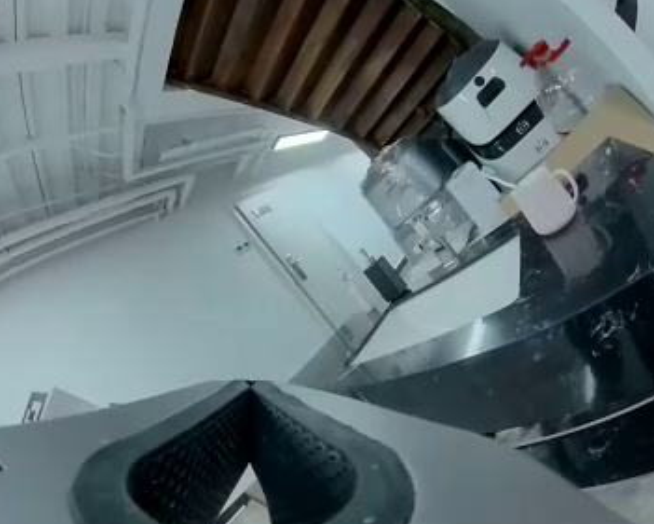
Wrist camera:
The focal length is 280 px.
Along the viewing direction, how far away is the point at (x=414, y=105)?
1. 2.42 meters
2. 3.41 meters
1
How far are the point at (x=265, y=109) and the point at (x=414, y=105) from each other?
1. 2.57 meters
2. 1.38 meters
2
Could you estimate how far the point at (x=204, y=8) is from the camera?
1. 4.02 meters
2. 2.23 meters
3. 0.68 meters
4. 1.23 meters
4
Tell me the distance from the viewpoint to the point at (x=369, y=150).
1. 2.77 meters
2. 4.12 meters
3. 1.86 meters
1
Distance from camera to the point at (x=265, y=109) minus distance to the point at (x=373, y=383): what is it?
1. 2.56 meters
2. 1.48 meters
2
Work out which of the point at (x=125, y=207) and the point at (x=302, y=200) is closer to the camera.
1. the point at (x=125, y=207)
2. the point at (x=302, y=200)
1
